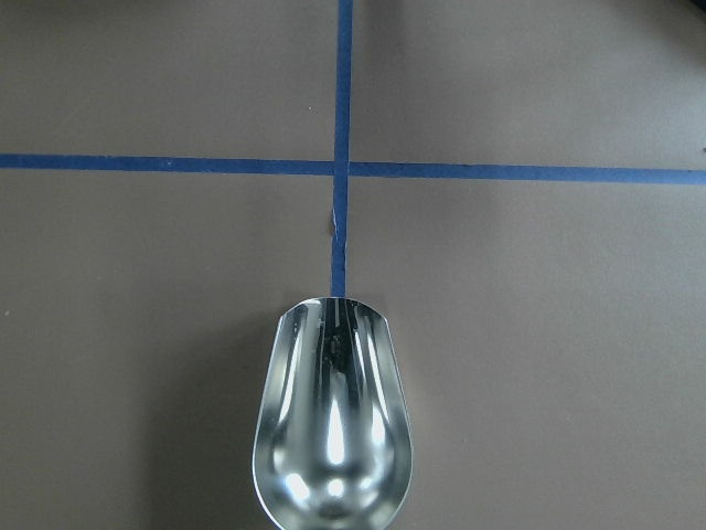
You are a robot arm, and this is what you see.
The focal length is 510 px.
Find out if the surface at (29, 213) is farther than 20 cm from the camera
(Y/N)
Y
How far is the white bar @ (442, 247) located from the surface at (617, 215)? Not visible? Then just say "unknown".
unknown
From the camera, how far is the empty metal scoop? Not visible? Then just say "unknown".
32.3 cm
